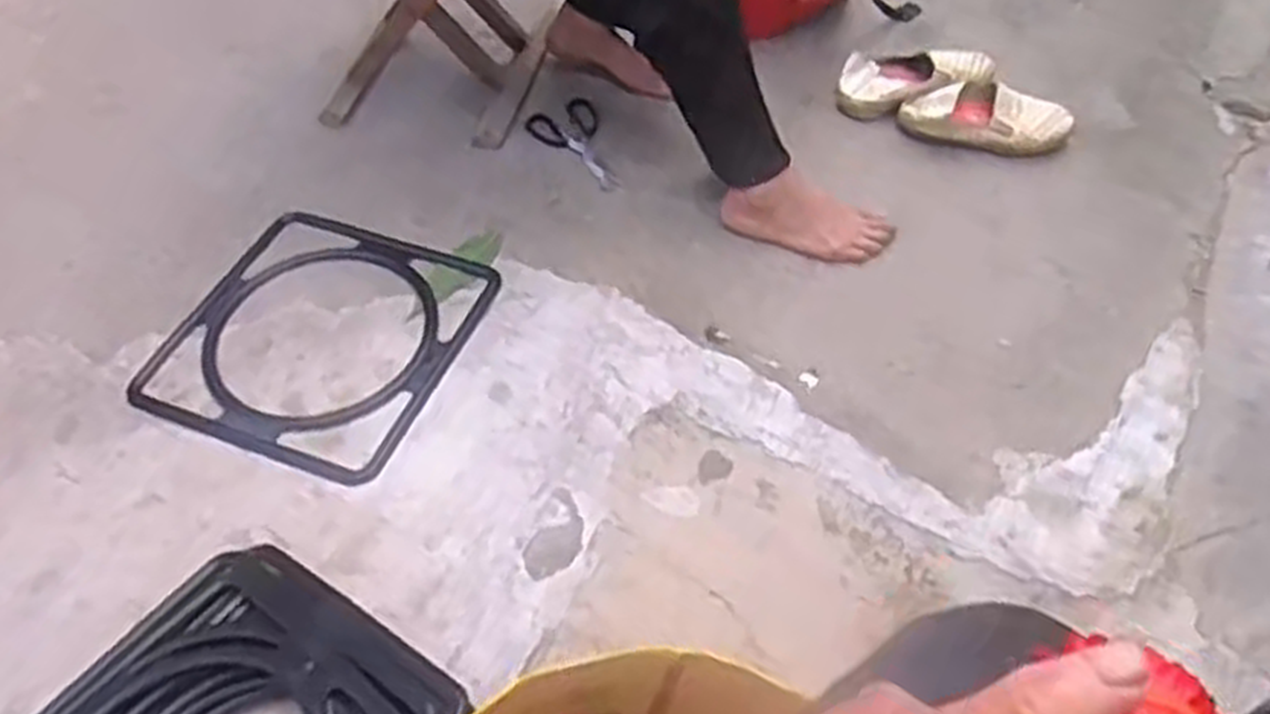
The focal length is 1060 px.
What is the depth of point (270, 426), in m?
1.233
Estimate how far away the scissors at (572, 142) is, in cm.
144.3
